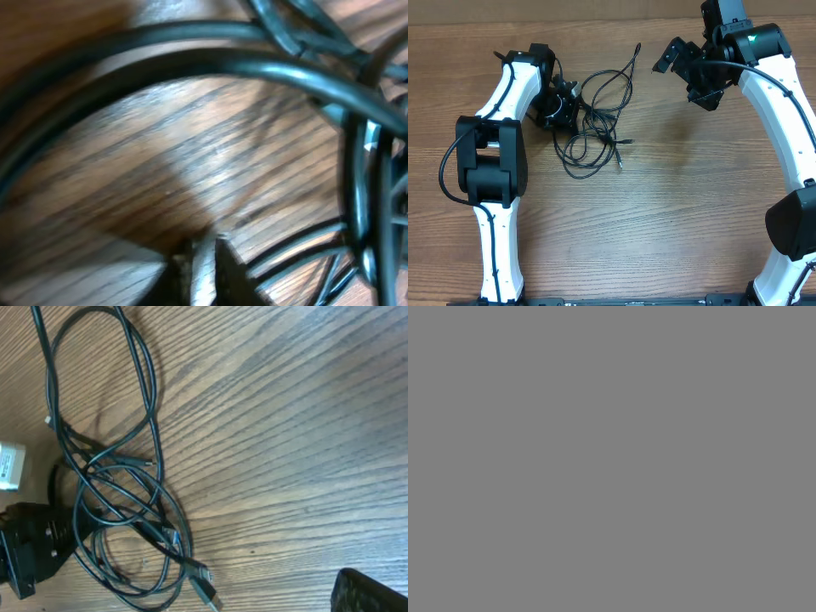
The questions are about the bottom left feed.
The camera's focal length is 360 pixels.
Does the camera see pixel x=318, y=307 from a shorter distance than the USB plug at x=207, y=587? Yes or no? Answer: yes
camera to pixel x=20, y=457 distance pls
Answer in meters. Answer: It's about 0.30 m away.
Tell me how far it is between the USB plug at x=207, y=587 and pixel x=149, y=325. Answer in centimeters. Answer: approx 24 cm
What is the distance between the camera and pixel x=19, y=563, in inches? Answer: 11 in or so.
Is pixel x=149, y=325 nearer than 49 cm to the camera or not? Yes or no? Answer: yes
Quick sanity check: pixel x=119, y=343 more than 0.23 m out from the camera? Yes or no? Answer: yes
